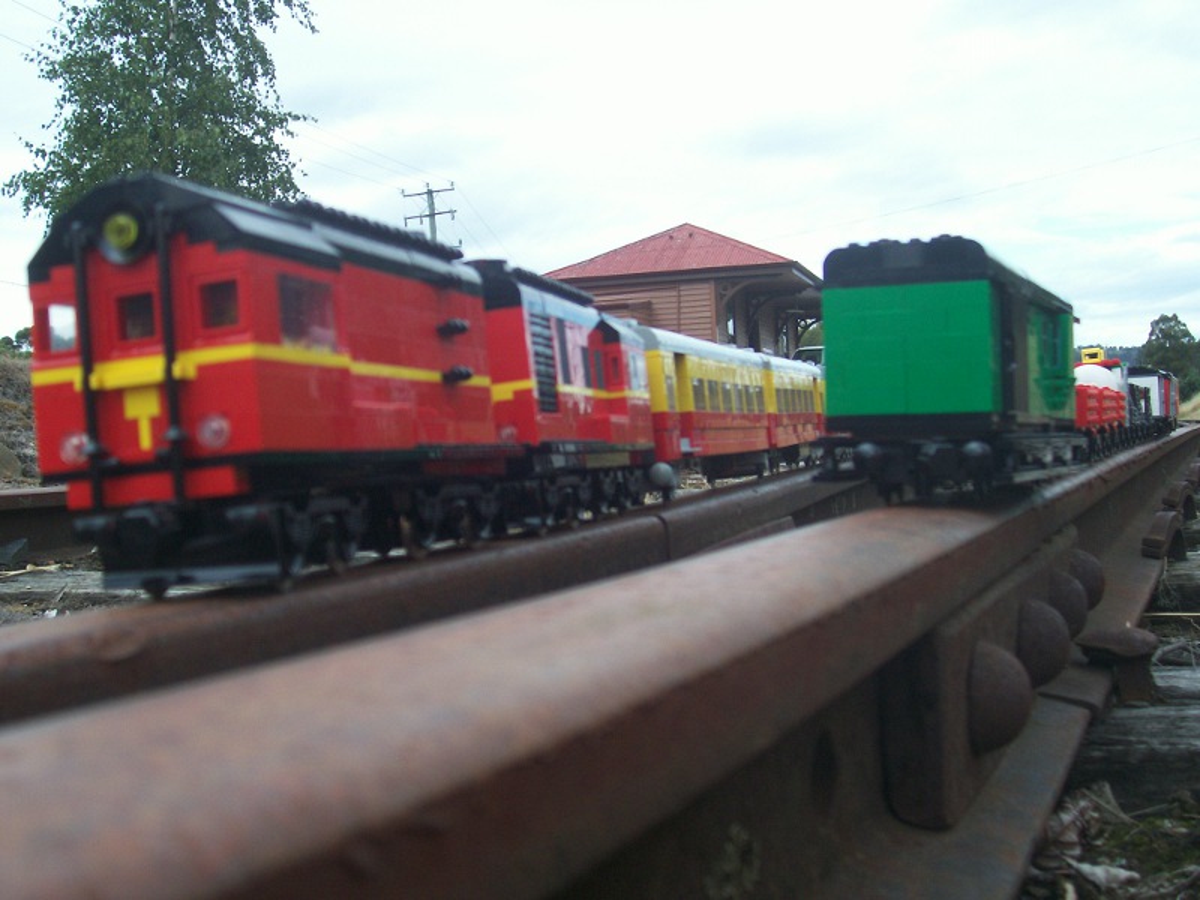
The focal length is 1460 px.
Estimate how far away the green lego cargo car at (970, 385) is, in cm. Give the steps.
Edge pixels: (945, 235), (945, 494)
Real size ≈ 11.2 cm
Size in the image = 494 - 235 = 259 px
Distance from the camera = focal length * real size / size in the image = 1460 * 11.2 / 259 = 63.1 cm
